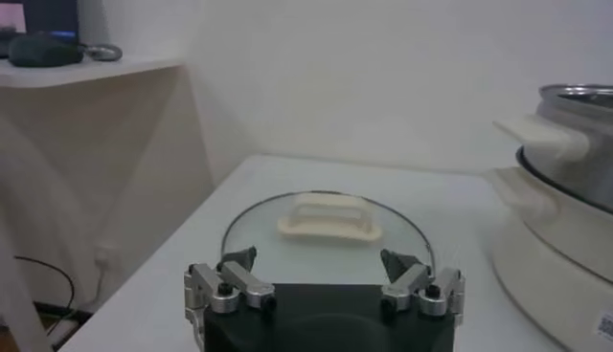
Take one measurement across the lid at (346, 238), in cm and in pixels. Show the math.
Physical size ≈ 28.6 cm
Edges: (225, 236), (426, 240)
Size in the image = √((426 - 225)² + (240 - 236)²) = 201 px
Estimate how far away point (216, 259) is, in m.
0.402
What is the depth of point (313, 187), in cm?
58.6
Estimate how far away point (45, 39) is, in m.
0.470
